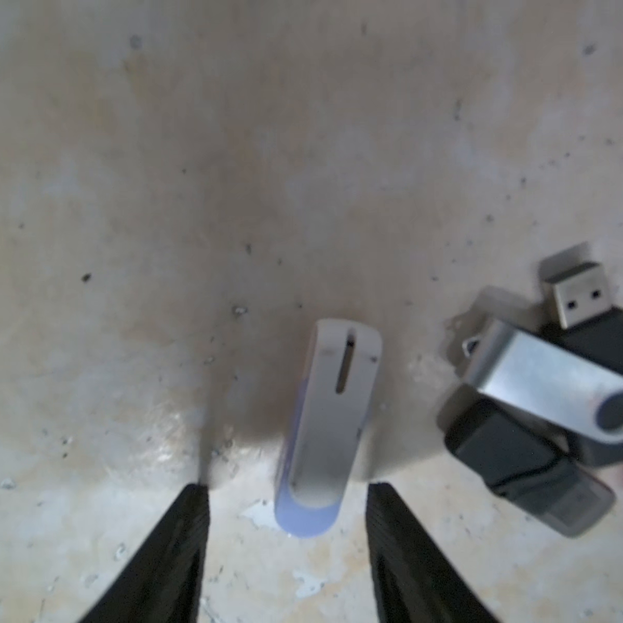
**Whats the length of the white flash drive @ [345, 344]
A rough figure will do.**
Approx. 6 cm.

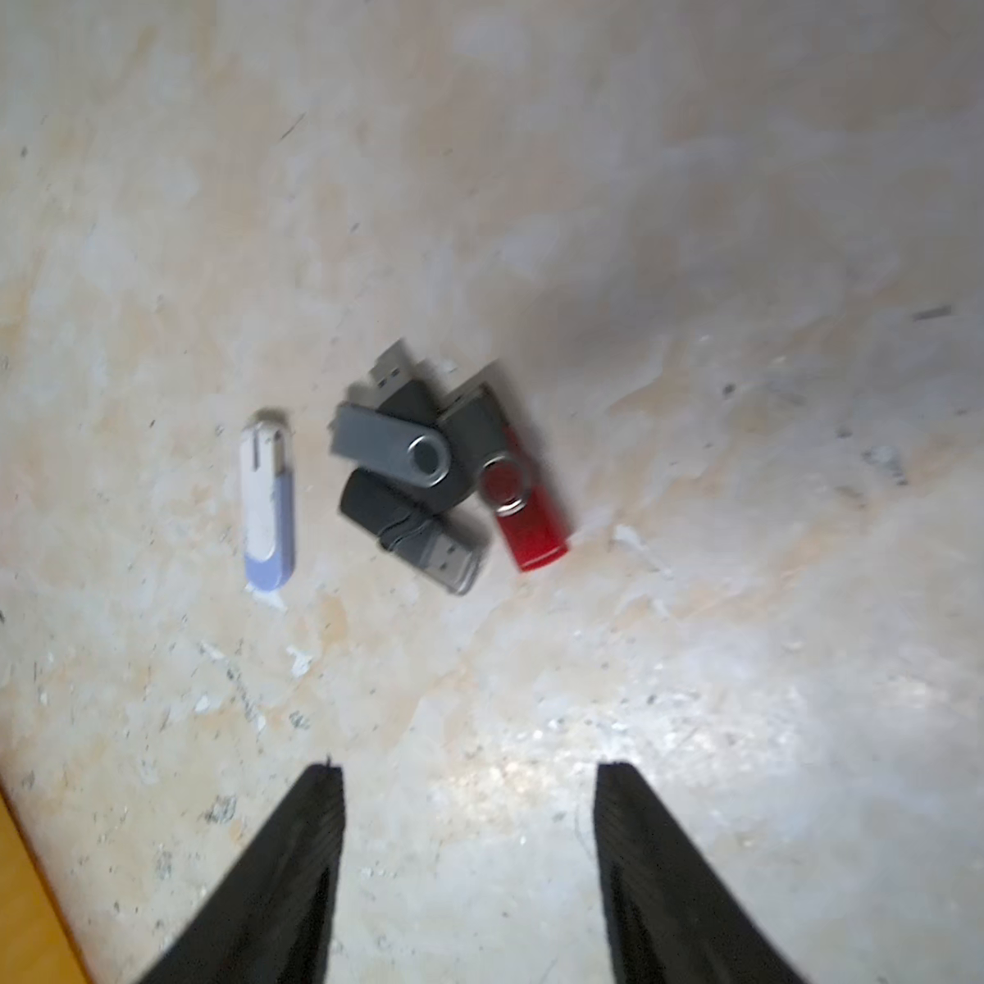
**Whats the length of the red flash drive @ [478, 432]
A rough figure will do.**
Approx. 6 cm.

